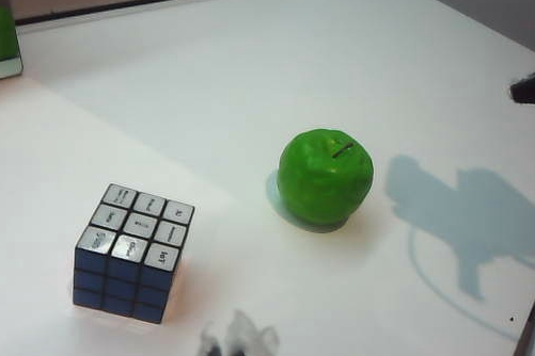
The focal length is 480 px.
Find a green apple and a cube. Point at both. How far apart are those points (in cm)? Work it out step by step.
Green apple: pixel (325, 174), depth ≈ 37.9 cm
Cube: pixel (130, 243), depth ≈ 28.3 cm
Gap in the image plane ≈ 13.0 cm
Depth gap = 37.9 - 28.3 = 9.6 cm
Distance = √(gap in the image plane² + depth gap²) = √(13.0² + 9.6²) = 16.2 cm
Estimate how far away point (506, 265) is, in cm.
45.9
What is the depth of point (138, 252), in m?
0.280
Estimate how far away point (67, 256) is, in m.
0.333
